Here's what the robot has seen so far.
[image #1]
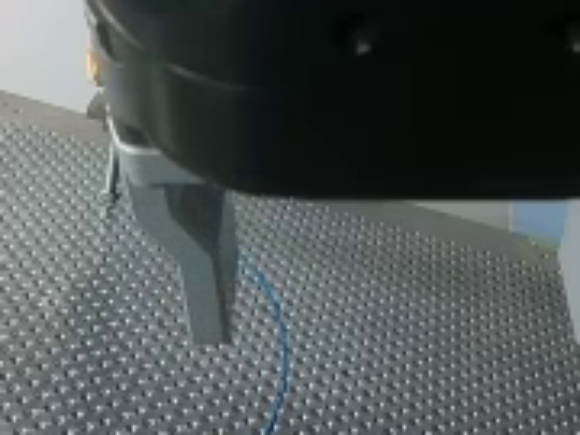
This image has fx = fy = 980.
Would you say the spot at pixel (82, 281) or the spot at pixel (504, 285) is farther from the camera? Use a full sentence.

Of the spot at pixel (82, 281) and the spot at pixel (504, 285), the one farther from the camera is the spot at pixel (504, 285).

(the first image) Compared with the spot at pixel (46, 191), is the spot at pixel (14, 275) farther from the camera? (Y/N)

N

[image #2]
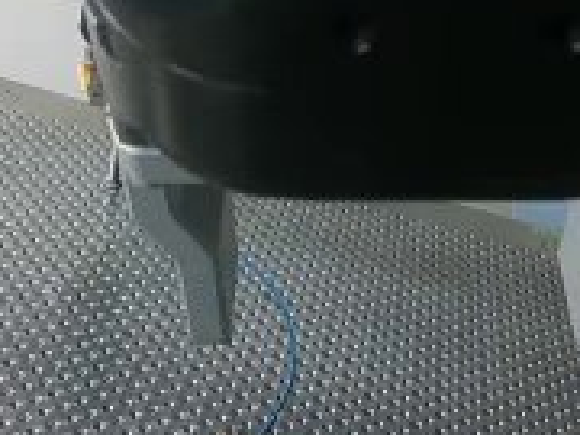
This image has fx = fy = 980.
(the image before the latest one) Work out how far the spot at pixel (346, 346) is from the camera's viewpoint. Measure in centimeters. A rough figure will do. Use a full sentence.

The distance between the lens and the spot at pixel (346, 346) is 85cm.

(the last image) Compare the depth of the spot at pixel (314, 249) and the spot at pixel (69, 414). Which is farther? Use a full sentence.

Of the spot at pixel (314, 249) and the spot at pixel (69, 414), the more distant from the viewpoint is the spot at pixel (314, 249).

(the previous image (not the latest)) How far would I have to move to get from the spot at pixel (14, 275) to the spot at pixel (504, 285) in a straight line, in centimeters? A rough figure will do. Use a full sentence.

Between the spot at pixel (14, 275) and the spot at pixel (504, 285), the distance is 48cm.

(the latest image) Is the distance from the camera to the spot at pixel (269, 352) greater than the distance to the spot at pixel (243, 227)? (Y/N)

N

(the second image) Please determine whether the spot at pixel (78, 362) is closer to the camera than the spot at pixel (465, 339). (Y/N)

Y

